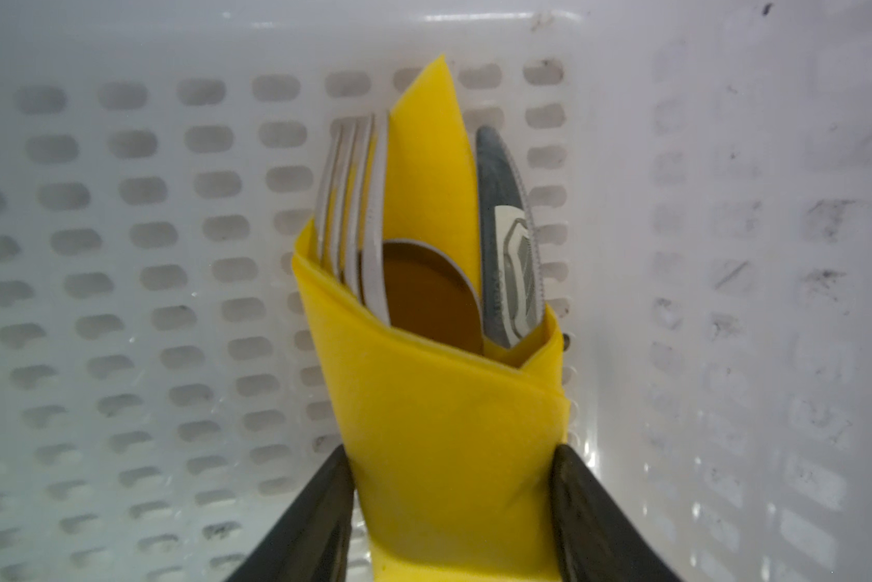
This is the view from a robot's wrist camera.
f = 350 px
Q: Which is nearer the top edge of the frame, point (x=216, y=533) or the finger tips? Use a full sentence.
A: The finger tips are nearer the top of the frame than point (x=216, y=533).
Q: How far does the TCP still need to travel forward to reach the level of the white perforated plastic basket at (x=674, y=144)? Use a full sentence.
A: Measured along the approach axis, the fingertips are short of the white perforated plastic basket at (x=674, y=144) by 3.8 cm.
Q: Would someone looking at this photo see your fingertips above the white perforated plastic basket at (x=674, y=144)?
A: No.
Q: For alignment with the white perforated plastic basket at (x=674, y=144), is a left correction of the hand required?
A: No
